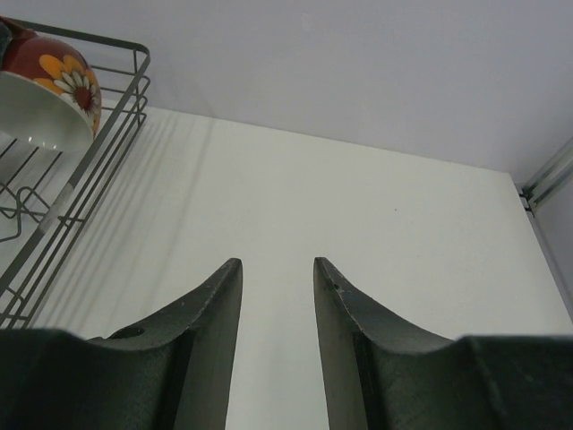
Advance the TCP 10 cm along its approach direction: would it remain short of the red flower-patterned cup? Return JSON.
Answer:
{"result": true}
Advance the TCP 54 cm along its approach direction: would it remain short of the rack @ (45, 187)? Return JSON.
Answer:
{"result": false}
Advance the TCP 9 cm along its approach direction: would it remain short of the flower? Return JSON.
Answer:
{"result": true}
Please say if the flower is on the left or right of the tool. Return JSON.
Answer:
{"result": "left"}
